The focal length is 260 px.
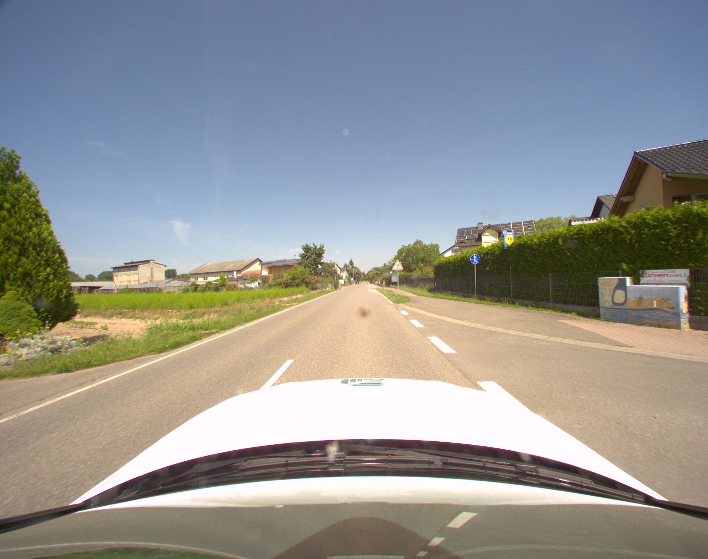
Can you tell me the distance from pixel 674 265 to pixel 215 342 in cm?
1280

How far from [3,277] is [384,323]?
34.8ft

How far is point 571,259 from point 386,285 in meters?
39.2

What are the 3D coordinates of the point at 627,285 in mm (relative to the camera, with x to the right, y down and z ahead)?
(8286, 217, 8173)

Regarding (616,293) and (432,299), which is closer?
(616,293)

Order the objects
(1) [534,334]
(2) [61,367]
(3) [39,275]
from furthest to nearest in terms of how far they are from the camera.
1. (3) [39,275]
2. (1) [534,334]
3. (2) [61,367]

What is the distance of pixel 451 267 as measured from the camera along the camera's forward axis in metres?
22.4

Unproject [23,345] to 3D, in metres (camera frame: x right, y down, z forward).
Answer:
(-7.70, 1.53, 6.09)

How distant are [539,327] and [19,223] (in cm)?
1541

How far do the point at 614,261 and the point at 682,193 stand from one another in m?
10.8

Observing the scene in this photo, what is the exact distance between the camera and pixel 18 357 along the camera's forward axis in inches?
226

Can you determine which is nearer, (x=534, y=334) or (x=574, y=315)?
(x=534, y=334)

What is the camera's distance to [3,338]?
19.8ft

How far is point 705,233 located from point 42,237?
1849 centimetres

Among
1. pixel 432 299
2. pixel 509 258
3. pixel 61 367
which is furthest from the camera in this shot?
pixel 432 299

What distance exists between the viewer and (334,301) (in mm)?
19511

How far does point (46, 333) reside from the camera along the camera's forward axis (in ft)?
21.6

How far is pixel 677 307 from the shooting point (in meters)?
7.08

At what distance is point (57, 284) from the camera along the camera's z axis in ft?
26.5

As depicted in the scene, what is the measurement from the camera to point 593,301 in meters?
9.51

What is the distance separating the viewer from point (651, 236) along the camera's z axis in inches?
306

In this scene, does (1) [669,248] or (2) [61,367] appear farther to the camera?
(1) [669,248]

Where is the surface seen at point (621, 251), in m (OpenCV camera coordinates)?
(8.44, -0.83, 8.52)
